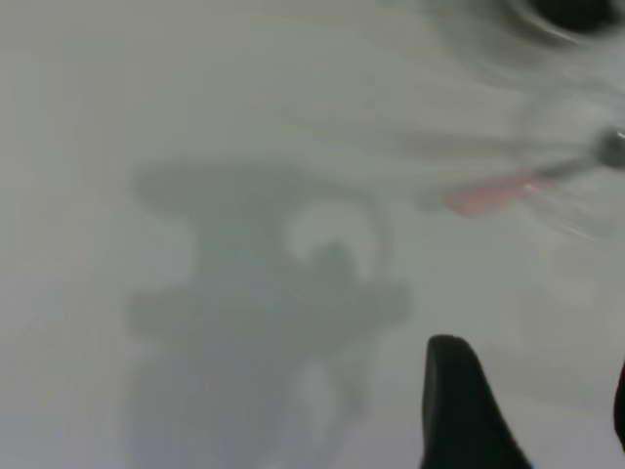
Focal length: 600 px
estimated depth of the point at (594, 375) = 37 cm
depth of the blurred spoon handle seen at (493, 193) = 36 cm
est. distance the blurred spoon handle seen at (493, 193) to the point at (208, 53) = 19 cm
